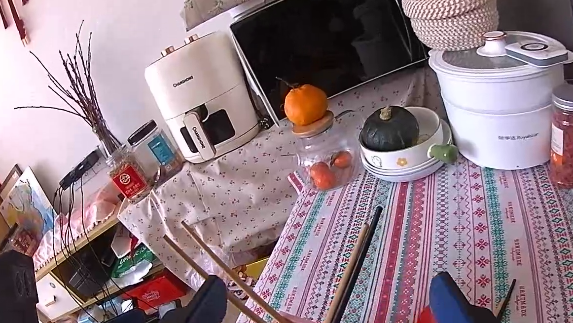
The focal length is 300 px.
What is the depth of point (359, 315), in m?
0.359
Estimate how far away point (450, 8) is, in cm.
35.4
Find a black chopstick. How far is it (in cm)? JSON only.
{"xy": [335, 322], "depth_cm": 23.4}
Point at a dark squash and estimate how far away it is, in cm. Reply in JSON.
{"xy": [390, 128], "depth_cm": 48.1}
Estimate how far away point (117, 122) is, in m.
0.813
